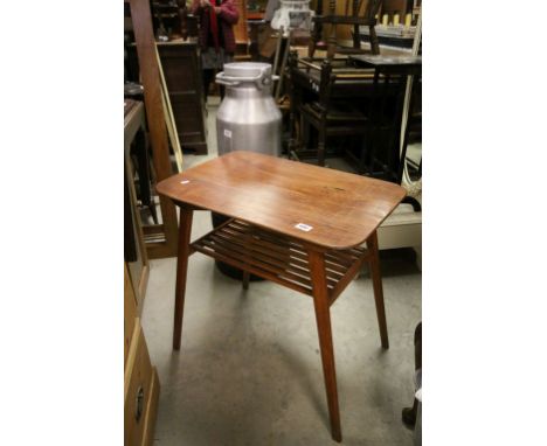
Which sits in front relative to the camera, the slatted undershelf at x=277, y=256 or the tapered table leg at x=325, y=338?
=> The tapered table leg
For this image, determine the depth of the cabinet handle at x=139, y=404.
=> 133.8 cm
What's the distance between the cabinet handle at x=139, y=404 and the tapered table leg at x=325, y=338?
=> 51.7 cm
